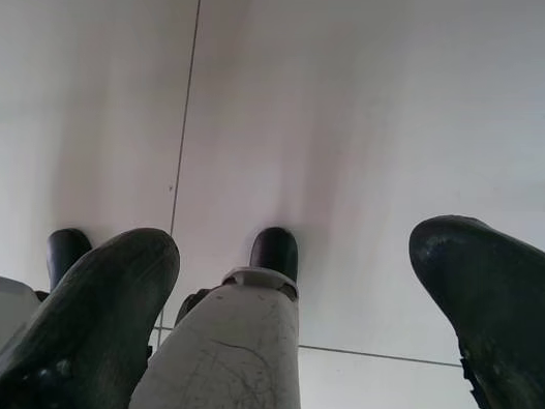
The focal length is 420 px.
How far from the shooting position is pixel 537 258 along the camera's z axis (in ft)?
0.241

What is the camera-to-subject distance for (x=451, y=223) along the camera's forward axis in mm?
93

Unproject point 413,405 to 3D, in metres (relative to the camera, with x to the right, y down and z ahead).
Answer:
(0.211, 0.303, 0.647)

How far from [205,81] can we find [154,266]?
60.7 centimetres

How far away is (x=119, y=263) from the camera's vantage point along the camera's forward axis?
0.078m

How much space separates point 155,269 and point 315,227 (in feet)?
1.836

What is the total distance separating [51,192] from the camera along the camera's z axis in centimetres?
64.9

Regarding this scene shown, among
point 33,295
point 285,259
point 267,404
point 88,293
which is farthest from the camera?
point 285,259

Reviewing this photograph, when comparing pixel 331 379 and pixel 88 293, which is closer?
pixel 88 293

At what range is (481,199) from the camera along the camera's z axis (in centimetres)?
64.6

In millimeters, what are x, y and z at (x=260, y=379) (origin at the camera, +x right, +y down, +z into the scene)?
(-5, 63, 153)

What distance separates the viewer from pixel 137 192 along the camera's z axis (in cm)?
64.7

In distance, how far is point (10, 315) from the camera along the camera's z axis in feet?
1.249

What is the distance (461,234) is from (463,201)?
610 millimetres

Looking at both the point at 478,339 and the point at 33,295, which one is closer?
the point at 478,339

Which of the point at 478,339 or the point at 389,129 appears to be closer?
the point at 478,339

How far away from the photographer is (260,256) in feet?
2.072

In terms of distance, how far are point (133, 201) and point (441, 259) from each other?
60.9 cm

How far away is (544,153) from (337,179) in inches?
12.51

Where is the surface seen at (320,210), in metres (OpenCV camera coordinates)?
(0.070, 0.009, 0.642)

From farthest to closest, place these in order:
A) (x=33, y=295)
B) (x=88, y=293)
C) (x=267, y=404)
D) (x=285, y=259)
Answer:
1. (x=285, y=259)
2. (x=33, y=295)
3. (x=267, y=404)
4. (x=88, y=293)

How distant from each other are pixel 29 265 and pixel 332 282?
0.477m

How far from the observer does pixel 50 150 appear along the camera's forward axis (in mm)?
652
